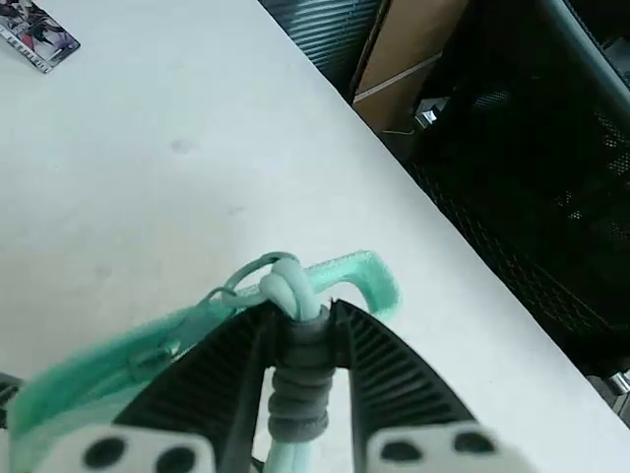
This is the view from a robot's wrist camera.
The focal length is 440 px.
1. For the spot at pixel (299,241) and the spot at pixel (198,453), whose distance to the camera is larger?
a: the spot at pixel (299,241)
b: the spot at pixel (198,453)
a
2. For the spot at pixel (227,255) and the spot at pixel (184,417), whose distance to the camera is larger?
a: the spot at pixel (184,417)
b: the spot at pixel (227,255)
b
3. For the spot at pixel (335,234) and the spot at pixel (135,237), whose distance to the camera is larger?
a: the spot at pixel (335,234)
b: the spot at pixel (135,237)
a
